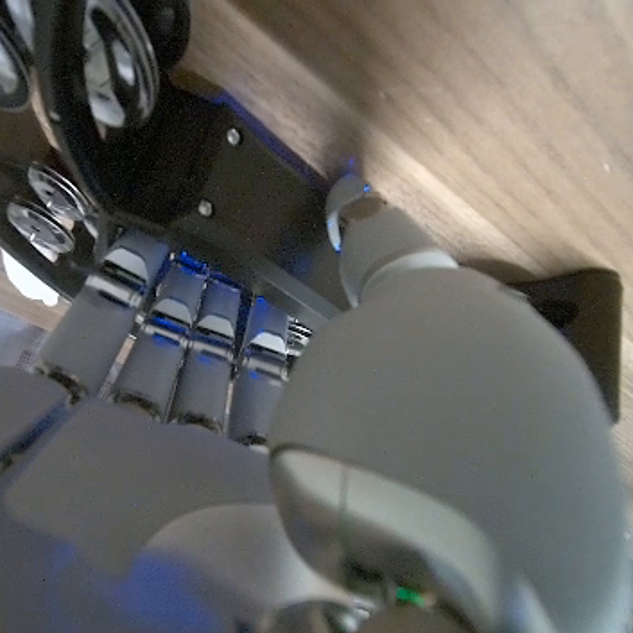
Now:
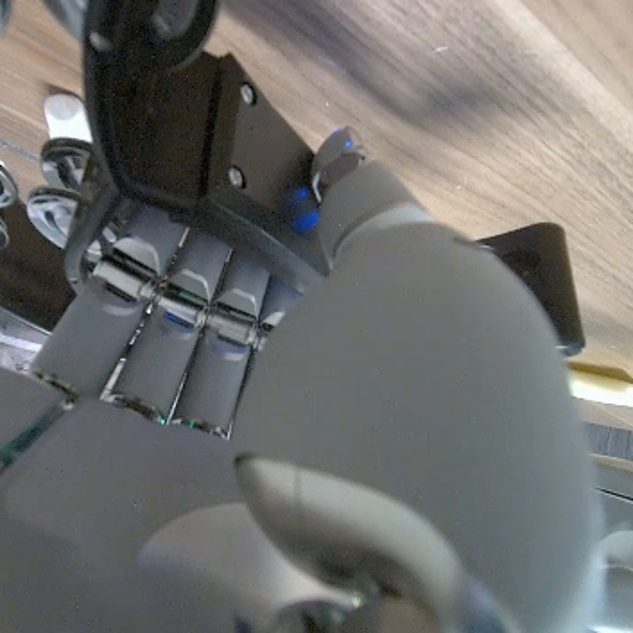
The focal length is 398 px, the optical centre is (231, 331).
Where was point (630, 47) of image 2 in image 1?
[576, 251]
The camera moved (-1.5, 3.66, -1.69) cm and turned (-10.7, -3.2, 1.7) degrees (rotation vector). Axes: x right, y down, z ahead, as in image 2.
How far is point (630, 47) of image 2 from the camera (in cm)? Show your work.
Match in image 1: (576, 251)
Lens distortion: small, but non-square pixels can throw off triangulation
Estimated depth ≈ 13.1 cm
